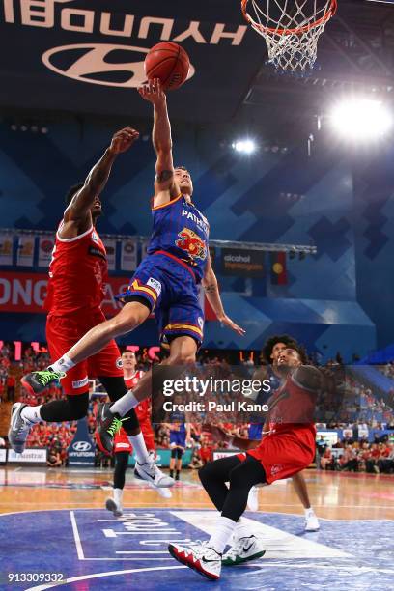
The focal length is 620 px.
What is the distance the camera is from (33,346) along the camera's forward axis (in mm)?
22703

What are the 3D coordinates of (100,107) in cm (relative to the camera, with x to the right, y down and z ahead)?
(-319, -624, 2062)

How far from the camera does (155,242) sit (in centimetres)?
504

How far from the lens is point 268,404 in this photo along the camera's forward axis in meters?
5.60

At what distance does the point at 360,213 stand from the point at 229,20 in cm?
1549

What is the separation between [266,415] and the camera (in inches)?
223

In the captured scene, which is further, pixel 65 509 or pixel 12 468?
pixel 12 468

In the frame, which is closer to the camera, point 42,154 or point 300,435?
point 300,435

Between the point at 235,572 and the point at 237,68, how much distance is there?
13.8m

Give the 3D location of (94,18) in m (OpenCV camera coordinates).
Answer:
(-2.24, -6.02, 13.50)

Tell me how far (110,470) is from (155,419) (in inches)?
269

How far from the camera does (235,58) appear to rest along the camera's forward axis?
1537 centimetres

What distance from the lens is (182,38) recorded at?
46.2 feet

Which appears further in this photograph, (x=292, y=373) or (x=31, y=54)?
(x=31, y=54)

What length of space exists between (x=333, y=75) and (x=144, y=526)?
1687 cm

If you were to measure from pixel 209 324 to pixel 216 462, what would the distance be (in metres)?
18.8

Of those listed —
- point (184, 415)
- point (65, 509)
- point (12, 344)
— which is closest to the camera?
point (65, 509)

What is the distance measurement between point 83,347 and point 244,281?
68.0ft

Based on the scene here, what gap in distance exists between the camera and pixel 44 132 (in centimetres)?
2458

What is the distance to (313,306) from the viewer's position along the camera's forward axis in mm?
25109

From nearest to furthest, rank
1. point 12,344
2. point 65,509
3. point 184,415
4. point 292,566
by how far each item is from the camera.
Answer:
point 292,566
point 65,509
point 184,415
point 12,344

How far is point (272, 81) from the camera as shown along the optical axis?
21.0 m

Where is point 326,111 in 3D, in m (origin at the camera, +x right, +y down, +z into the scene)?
(4.95, -7.02, 23.67)
